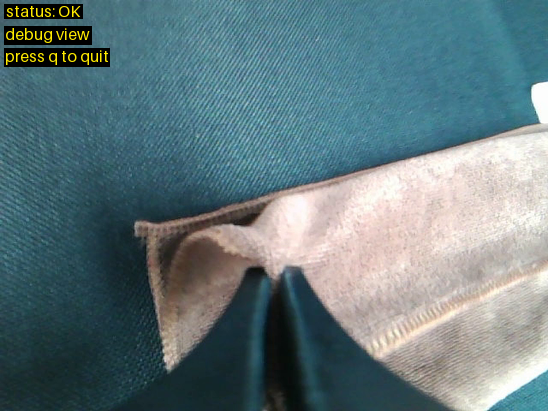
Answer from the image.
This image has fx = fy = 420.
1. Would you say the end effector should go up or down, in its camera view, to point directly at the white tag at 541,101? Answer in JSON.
{"value": "up"}
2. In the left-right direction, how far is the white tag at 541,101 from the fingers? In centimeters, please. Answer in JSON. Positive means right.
{"right_cm": 17.5}
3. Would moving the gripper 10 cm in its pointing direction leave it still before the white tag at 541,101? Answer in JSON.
{"value": true}
